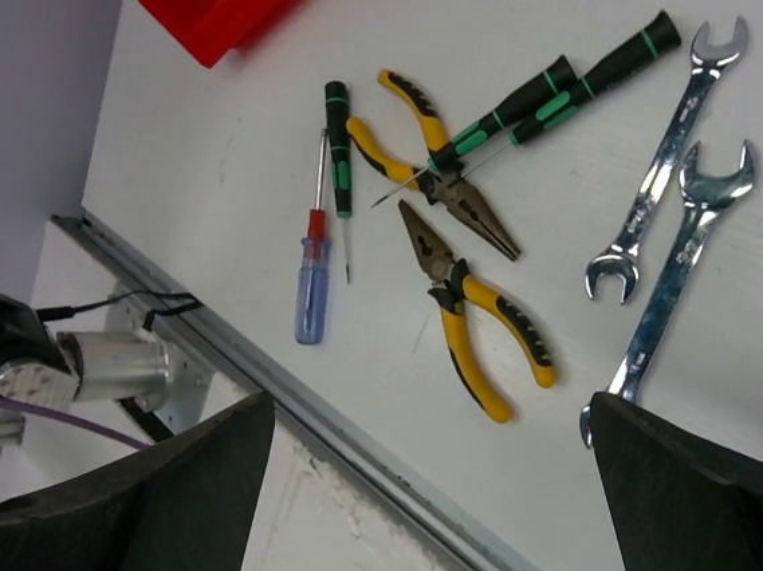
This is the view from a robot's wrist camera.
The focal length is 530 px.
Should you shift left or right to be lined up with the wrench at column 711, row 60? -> With respect to the fingers, the wrench at column 711, row 60 is located on the right.
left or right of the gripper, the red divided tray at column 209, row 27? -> In the photo, the red divided tray is found to the left of the gripper.
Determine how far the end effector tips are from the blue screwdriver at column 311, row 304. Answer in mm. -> The blue screwdriver is located 271mm from the end effector's fingertips.
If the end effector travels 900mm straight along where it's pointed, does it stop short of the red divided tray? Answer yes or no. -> No
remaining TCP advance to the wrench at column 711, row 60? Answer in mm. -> Moving straight along its axis, the tool tip reaches the level of the wrench at column 711, row 60 after 187mm.
